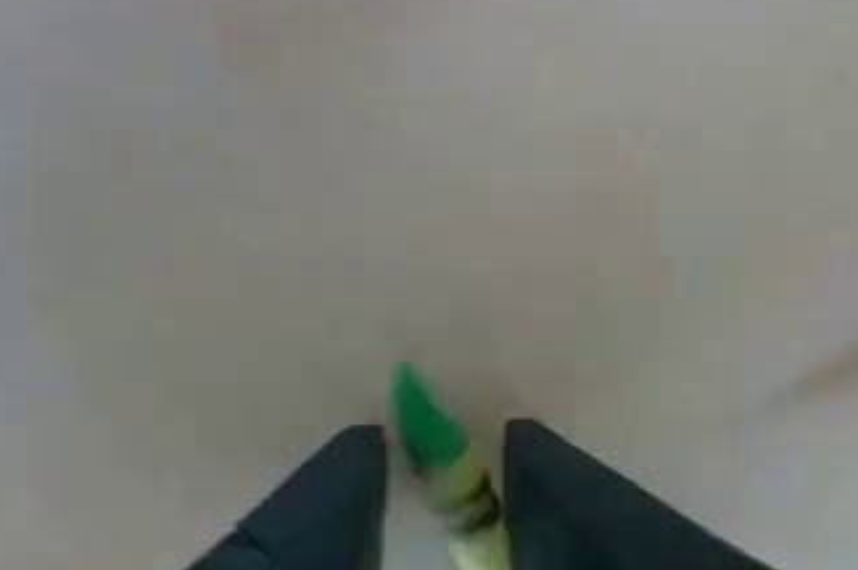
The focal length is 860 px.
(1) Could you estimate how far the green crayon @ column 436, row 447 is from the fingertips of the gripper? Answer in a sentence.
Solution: The Euclidean distance from the gripper fingertips to the green crayon @ column 436, row 447 is 1.0cm.
